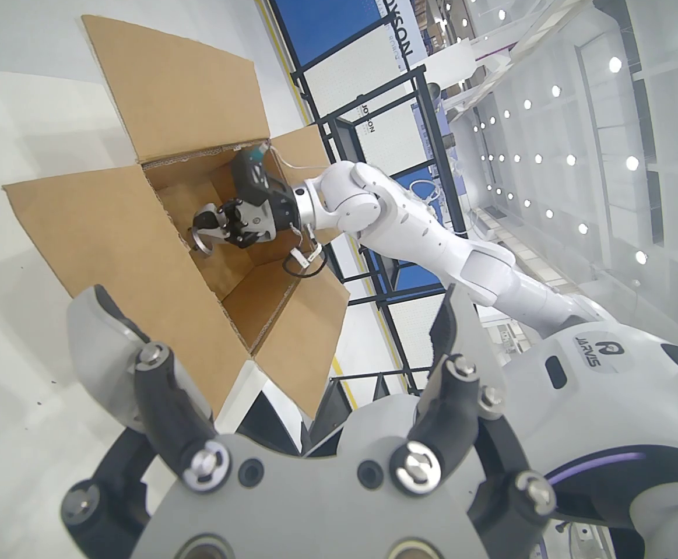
the depth at the spot at pixel (459, 113)?
Answer:
554.0 centimetres
In this picture, how far from the camera is the cardboard box @ (102, 220)?
Answer:
17.7 centimetres
Depth reading at the spot at pixel (594, 118)?
Answer:
372.1 centimetres
In this image, which is closer: the spot at pixel (299, 372) or the spot at pixel (568, 349)?
Answer:
the spot at pixel (299, 372)
Compute the norm of the vector from the spot at pixel (48, 434) to the cardboard box @ (102, 220).
Answer:
23.9 centimetres
The spot at pixel (595, 405) closer than the spot at pixel (48, 434)? True or false?
Answer:
false
Say how far the spot at pixel (595, 405) is from the spot at pixel (299, 372).
Answer:
38.8 centimetres
What's the camera's distance to the spot at pixel (39, 375)?
Answer:
24.0 centimetres
